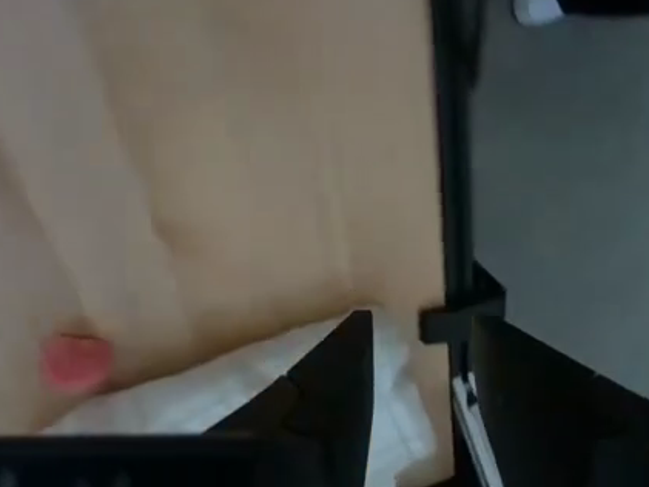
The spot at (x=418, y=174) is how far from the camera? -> 27.8 centimetres
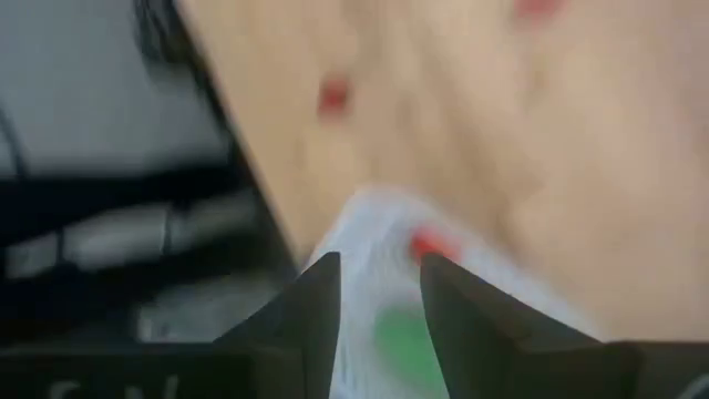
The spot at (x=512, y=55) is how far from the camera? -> 26.7 centimetres
